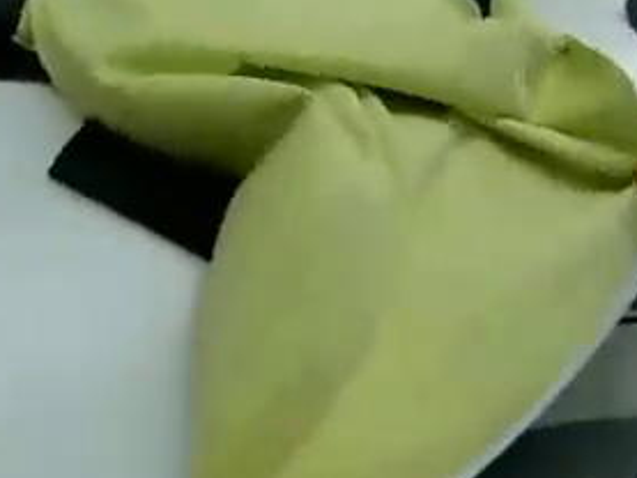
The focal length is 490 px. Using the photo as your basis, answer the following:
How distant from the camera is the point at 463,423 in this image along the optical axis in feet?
0.541

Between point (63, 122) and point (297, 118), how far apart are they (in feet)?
0.265

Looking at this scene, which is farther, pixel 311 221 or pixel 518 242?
pixel 518 242

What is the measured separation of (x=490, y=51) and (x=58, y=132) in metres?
0.204

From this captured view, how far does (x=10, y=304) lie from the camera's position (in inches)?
4.65

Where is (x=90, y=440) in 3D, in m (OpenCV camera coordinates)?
(-0.060, 0.054, 0.113)

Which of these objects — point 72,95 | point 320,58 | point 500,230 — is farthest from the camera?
point 500,230

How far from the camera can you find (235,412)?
0.124m

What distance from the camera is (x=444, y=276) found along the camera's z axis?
187 millimetres

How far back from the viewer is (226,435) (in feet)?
0.399

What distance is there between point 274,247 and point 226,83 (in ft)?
0.186

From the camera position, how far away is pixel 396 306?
171 millimetres

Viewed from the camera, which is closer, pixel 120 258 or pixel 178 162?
pixel 120 258

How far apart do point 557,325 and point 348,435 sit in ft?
0.409

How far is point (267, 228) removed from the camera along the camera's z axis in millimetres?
146

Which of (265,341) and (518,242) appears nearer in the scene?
(265,341)

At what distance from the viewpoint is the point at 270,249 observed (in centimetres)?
14.4

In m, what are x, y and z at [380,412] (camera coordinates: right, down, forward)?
(0.022, 0.055, 0.152)

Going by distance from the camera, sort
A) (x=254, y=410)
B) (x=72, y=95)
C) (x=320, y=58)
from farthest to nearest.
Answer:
(x=320, y=58), (x=72, y=95), (x=254, y=410)

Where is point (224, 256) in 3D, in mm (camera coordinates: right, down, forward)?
(-28, 5, 145)

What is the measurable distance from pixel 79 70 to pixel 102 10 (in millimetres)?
35

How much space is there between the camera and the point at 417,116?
21.4cm

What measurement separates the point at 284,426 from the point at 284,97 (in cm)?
10.3
